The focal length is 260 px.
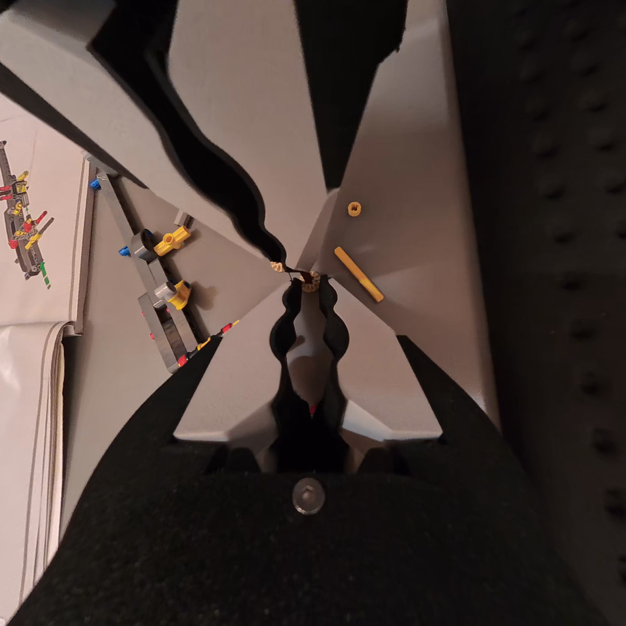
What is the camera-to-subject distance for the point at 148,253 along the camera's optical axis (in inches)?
6.39

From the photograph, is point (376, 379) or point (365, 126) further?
point (365, 126)

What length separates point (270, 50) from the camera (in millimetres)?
41

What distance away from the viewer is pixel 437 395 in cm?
7.4

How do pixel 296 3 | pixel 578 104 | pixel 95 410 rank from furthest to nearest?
pixel 95 410
pixel 578 104
pixel 296 3

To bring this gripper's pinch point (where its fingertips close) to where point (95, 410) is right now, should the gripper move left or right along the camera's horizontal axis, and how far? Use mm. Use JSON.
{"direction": "left", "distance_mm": 134}

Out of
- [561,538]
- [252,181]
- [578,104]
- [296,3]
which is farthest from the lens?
[578,104]

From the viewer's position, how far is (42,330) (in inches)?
6.40

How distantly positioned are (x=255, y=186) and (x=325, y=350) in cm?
9.7

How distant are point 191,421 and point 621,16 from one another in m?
0.262

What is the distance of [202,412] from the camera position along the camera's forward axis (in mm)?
69

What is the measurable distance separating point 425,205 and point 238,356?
134mm

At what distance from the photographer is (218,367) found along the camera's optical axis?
82mm

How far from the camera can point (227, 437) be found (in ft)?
0.208

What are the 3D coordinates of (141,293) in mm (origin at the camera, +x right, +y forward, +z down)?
(-113, 172, -13)

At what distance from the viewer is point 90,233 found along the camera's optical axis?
188 mm

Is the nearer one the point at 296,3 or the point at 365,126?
the point at 296,3

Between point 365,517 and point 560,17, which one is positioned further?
point 560,17

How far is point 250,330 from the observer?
0.324 ft

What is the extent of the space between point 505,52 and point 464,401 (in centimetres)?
18.5

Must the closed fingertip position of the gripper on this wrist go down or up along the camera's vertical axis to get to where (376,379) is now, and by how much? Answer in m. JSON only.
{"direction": "down", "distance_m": 0.034}

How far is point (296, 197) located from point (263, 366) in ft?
0.166

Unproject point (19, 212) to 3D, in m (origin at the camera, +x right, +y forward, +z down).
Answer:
(-0.220, 0.197, -0.075)

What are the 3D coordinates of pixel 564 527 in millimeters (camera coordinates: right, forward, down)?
(96, 100, 82)

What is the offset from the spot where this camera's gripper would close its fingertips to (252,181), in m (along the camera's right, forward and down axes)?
(-0.015, -0.086, -0.019)

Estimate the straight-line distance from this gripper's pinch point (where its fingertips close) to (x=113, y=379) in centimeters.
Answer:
13.7
